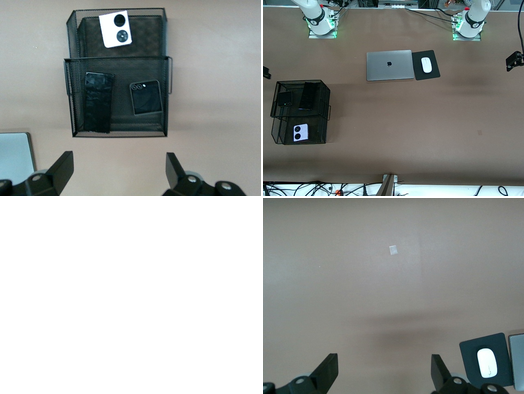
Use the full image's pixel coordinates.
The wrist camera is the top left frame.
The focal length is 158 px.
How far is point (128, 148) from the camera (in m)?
0.567
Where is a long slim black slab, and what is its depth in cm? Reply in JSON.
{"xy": [98, 102], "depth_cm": 39.7}
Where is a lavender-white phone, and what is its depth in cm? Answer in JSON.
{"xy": [116, 28], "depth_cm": 41.9}
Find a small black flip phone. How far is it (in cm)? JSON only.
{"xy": [146, 97], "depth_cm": 38.9}
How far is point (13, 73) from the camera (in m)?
0.532
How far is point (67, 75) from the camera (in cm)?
39.0
